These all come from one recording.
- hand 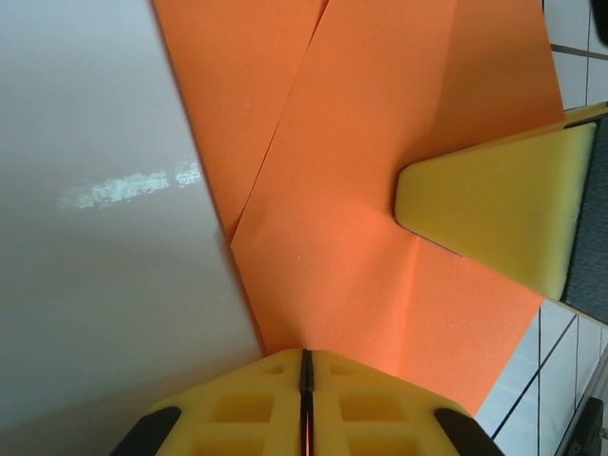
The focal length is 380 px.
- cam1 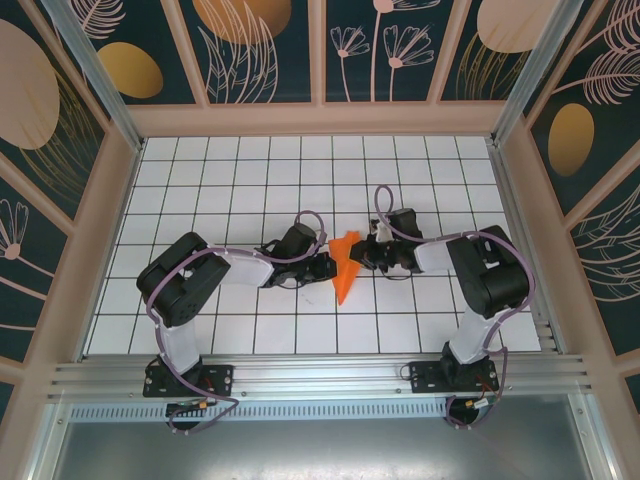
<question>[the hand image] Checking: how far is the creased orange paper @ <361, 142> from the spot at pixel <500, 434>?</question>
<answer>Roughly 19.9 cm</answer>
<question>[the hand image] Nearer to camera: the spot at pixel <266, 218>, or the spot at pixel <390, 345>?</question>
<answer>The spot at pixel <266, 218></answer>
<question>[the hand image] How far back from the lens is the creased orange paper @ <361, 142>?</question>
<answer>Roughly 10.5 cm</answer>
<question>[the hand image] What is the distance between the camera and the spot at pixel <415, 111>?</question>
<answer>Roughly 11.5 cm</answer>
